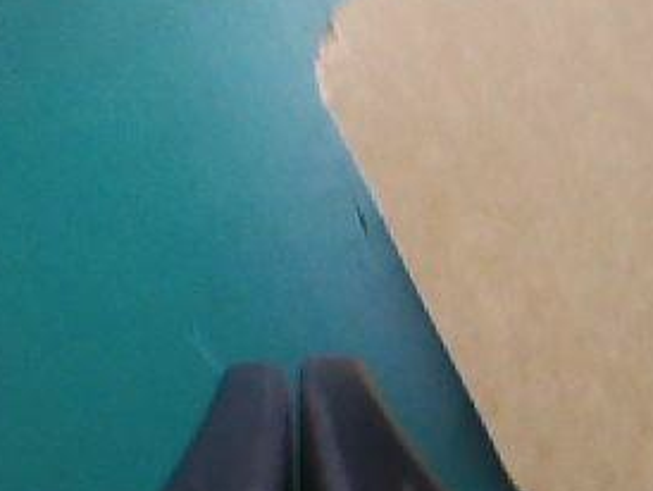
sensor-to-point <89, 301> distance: 305 millimeters
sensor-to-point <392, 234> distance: 274 millimeters
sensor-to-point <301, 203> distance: 303 millimeters
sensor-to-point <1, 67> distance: 318 millimeters
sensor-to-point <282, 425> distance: 103 millimeters
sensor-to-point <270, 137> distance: 307 millimeters
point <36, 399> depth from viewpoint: 302 millimeters
